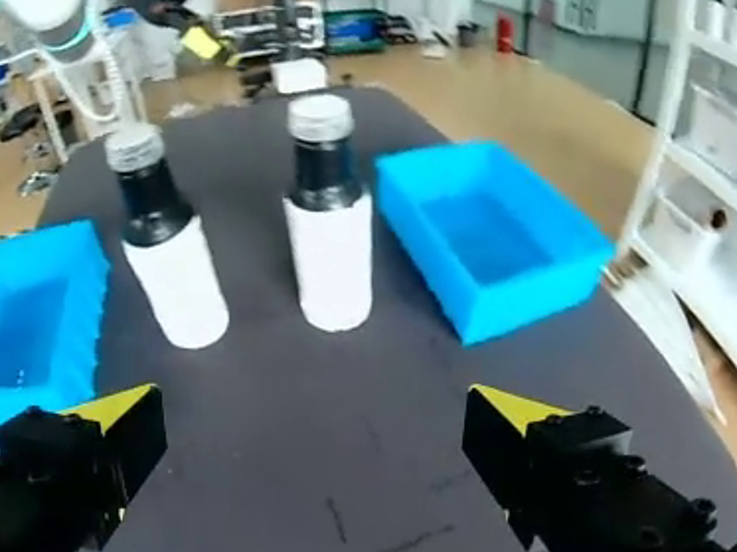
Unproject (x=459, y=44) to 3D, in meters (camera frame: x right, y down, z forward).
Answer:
(1.070, -2.561, 4.100)

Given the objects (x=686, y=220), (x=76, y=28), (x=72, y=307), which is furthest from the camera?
(x=686, y=220)

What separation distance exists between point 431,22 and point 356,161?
4538 millimetres

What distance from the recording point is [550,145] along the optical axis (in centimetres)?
241.0

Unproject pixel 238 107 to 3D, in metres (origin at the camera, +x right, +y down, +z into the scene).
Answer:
(-0.259, -0.338, 0.764)

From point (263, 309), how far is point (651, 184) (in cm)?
155.3

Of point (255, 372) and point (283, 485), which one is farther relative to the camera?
point (255, 372)

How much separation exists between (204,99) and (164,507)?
3.246 m

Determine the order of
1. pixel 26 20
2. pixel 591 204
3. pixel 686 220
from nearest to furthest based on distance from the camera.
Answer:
pixel 26 20
pixel 686 220
pixel 591 204

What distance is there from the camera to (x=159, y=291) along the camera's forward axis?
11.87 inches

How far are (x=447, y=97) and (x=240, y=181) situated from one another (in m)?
2.729

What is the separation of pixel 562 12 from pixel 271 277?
425.2cm

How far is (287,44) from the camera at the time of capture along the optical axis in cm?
236.1

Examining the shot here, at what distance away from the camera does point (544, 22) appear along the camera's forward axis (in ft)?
11.298

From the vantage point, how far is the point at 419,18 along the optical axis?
4142mm

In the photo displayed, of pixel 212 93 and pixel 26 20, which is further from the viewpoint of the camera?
pixel 212 93

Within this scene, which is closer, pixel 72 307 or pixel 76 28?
pixel 72 307

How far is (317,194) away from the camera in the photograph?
28.8 cm

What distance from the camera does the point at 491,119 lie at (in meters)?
2.640

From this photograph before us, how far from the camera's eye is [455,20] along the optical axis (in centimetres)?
444.9

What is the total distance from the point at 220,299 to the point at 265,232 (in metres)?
0.140

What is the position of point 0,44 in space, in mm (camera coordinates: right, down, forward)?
(-3597, -2246, 2418)

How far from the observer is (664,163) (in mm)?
1317
